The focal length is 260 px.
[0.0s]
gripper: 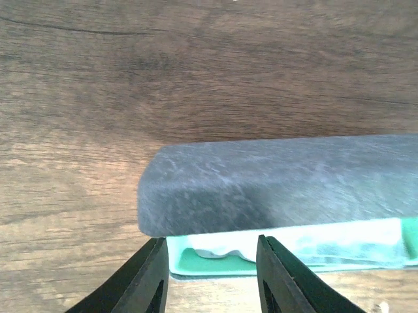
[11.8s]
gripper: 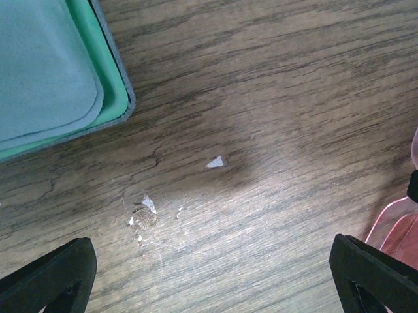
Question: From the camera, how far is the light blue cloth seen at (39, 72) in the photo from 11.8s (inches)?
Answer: 3.7 in

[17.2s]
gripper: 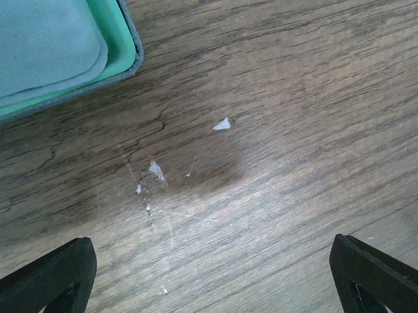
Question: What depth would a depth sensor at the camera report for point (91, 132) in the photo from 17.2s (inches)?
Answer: 4.1 in

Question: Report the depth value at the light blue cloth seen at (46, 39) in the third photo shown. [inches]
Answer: 3.4 in

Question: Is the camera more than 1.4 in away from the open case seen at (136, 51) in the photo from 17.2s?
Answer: Yes

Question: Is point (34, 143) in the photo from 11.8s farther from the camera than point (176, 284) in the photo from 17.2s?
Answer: No

